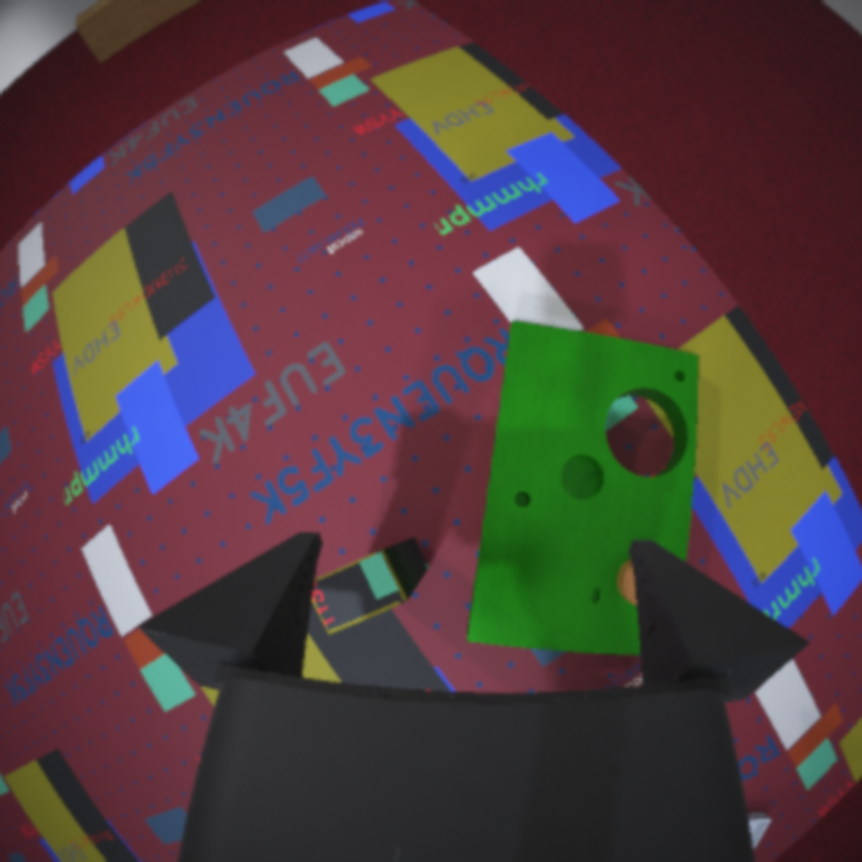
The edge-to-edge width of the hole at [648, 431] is 54 millimetres.
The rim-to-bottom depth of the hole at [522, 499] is 14 millimetres.
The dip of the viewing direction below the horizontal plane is 79°.
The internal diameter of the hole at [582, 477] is 25 millimetres.
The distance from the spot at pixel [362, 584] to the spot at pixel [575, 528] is 135 millimetres.
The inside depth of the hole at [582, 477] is 13 millimetres.
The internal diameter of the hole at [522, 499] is 9 millimetres.
